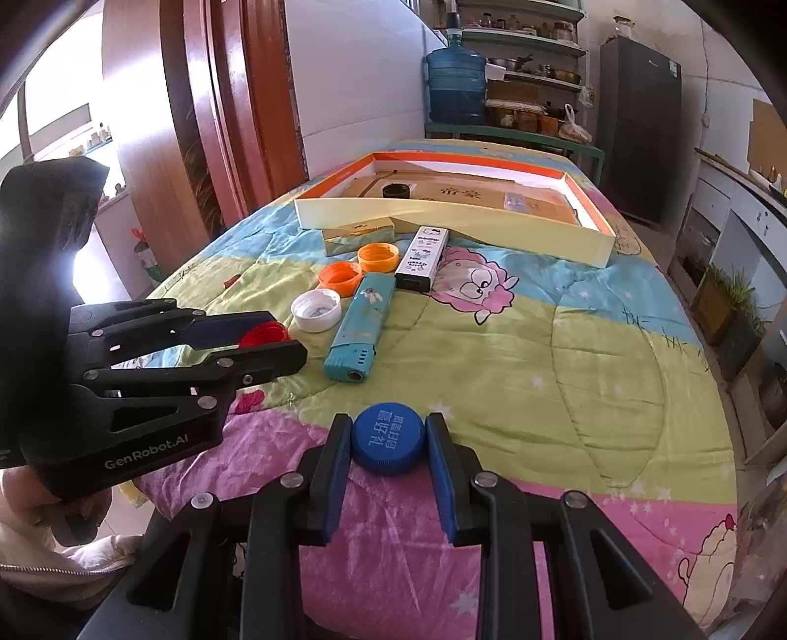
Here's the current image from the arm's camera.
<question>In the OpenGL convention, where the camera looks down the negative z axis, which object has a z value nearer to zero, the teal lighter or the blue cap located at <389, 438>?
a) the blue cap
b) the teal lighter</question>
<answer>a)</answer>
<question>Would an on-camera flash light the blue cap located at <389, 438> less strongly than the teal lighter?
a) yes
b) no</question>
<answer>b)</answer>
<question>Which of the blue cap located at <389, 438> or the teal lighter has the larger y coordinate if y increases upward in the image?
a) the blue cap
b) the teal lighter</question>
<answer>b)</answer>
